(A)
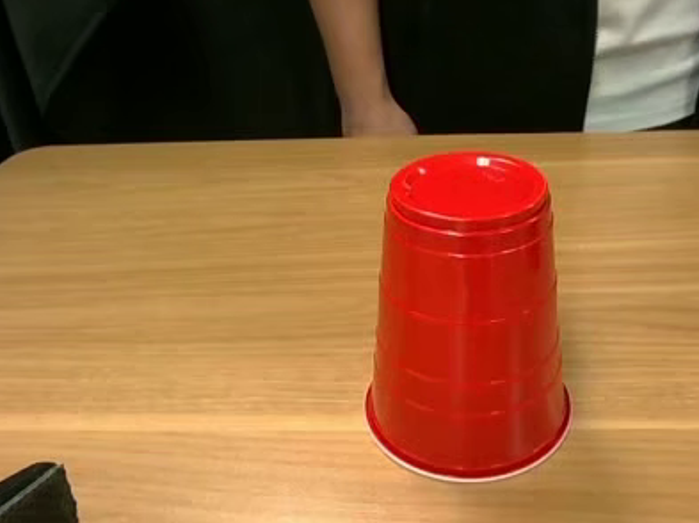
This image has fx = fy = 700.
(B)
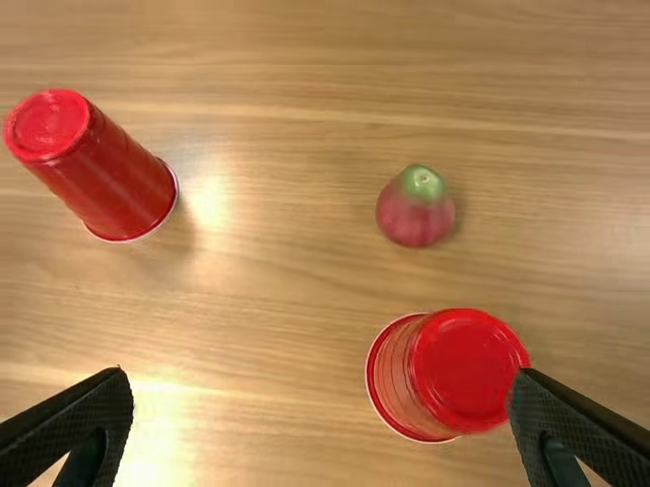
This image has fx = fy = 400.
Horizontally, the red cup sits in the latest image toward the left.
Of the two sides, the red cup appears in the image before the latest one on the right.
